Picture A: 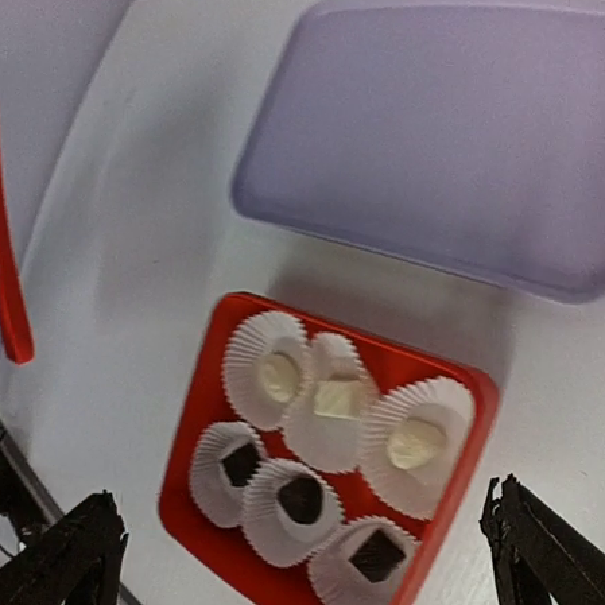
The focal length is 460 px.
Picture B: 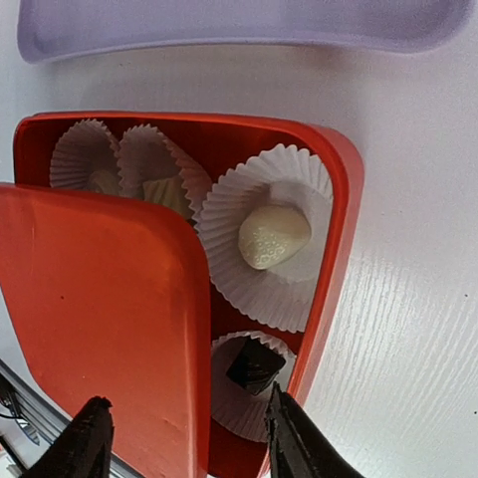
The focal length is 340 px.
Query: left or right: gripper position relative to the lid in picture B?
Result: Right
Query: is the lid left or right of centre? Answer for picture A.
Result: Right
